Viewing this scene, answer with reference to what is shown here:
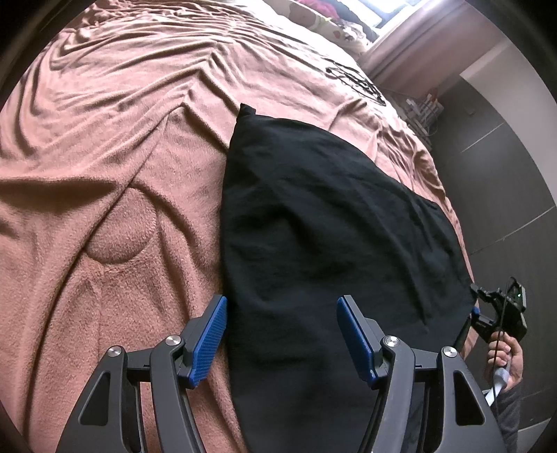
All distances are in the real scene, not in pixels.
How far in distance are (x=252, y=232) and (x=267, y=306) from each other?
0.05 m

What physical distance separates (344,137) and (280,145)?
0.18 metres

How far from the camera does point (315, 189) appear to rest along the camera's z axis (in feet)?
0.49

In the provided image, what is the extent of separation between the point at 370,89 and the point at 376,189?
60.9 cm

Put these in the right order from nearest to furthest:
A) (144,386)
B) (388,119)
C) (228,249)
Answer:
(144,386) < (228,249) < (388,119)

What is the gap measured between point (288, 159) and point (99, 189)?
133 mm

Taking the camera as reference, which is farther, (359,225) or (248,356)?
(359,225)

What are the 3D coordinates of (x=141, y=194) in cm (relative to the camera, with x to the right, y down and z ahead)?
(-8.8, -2.9, 11.3)

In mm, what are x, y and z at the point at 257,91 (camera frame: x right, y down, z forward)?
(-28, -194, 227)

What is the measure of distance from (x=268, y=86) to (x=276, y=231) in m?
0.24

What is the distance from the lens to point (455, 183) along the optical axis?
43.12 inches

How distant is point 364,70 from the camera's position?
98.1 centimetres

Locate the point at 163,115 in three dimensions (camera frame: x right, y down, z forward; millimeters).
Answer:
(-99, -106, 139)

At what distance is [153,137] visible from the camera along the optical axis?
0.424ft

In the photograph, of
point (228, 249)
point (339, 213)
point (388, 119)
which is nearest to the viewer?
point (228, 249)

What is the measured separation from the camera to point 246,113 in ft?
0.55

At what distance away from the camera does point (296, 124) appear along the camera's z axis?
0.17 meters

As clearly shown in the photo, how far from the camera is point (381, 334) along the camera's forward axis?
75 millimetres

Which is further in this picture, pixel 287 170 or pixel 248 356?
pixel 287 170

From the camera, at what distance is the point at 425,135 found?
1.17 metres

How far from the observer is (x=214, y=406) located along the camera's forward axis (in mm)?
86

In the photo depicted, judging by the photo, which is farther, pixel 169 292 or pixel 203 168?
pixel 203 168

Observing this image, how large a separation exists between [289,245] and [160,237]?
7.9cm
